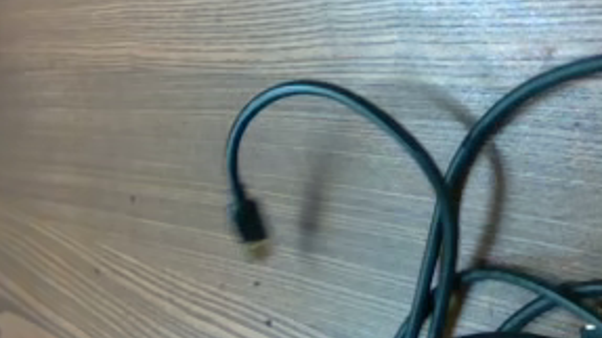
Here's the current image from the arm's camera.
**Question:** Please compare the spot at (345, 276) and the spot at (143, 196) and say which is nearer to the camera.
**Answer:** The spot at (345, 276).

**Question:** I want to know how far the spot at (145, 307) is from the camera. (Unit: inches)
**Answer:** 17.1 in.

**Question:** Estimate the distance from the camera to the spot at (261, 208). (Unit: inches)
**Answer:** 13.5 in.

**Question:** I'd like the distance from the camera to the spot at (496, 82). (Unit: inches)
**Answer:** 9.4 in.

